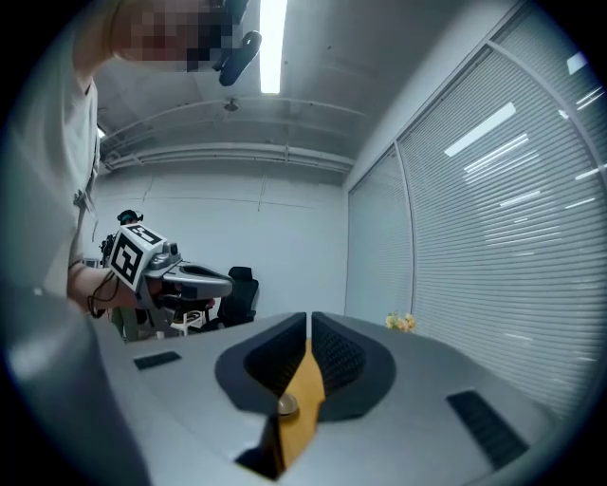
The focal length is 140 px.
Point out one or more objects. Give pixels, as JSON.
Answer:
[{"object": "bowl", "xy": [285, 407]}]

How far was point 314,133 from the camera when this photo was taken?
2154mm

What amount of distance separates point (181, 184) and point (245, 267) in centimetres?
196.6

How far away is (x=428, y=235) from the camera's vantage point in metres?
0.763

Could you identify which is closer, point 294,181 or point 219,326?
point 219,326

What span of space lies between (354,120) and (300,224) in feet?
6.370

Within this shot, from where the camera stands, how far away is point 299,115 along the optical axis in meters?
1.822

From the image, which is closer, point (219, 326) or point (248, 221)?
point (219, 326)

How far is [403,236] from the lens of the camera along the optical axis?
983 millimetres

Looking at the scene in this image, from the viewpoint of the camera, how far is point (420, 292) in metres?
0.767

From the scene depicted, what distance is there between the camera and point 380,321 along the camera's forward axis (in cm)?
109.2

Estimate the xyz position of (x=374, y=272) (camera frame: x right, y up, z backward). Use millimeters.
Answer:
(637, -296, -1311)

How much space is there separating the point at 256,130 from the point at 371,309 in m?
3.212

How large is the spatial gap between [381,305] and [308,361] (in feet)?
2.684

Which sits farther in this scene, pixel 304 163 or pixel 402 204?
pixel 304 163

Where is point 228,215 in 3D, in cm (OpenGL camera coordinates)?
(-125.0, 41.2, -202.9)

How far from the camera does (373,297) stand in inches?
49.88

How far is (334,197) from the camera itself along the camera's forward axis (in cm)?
230.6
